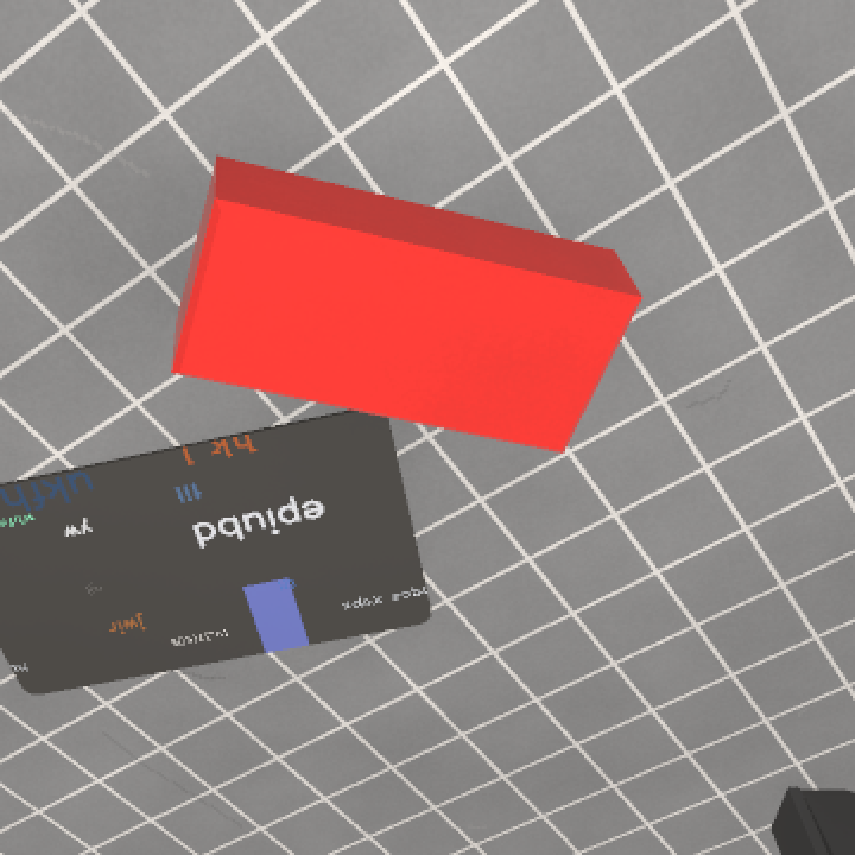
On which side, left or right, of the fingers is the card located at (191, 552)? left
How far do I need to slide sideways to line up with the block located at (397, 307)? [m] right 0.017
The spot at pixel (157, 79), left of the hand or right of it? left
Tell me the distance from the camera to the spot at pixel (295, 735). [m] 0.246
